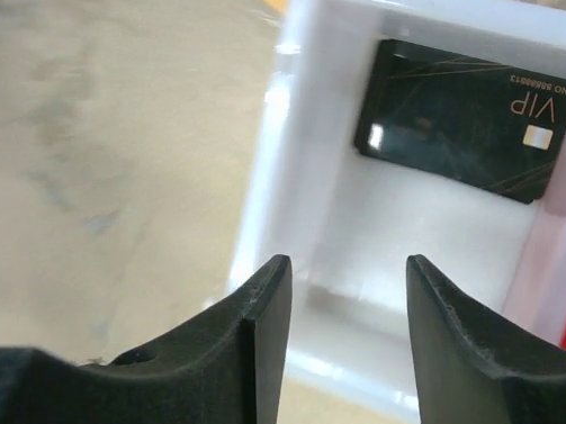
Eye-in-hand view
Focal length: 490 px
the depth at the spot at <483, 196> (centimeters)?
about 22.1 centimeters
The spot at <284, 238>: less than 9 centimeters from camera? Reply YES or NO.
NO
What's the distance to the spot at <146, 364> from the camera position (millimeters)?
about 71 millimeters
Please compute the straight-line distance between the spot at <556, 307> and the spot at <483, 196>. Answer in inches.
about 3.3 inches
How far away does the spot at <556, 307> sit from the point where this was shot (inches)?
about 5.8 inches
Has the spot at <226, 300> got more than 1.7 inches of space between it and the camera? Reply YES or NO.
YES
